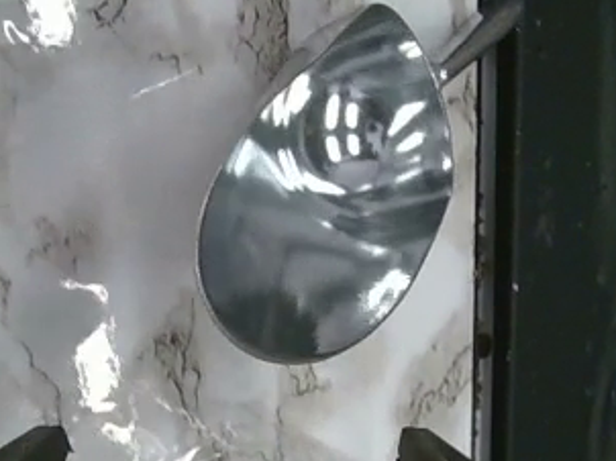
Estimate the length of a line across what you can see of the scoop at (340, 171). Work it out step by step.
True size ≈ 9.3 cm
Edge pixels: (260, 358), (404, 23)
Size in the image = sqrt((404 - 260)^2 + (358 - 23)^2) = 365 px
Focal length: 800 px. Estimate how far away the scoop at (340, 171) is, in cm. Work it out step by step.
Distance = focal length * true size / size in the image = 800 * 9.3 / 365 = 20.4 cm
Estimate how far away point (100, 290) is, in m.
0.212
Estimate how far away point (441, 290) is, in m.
0.270
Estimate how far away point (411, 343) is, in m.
0.267
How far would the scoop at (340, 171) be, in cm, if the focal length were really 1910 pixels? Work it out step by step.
Distance = focal length * true size / size in the image = 1910 * 9.3 / 365 = 48.7 cm
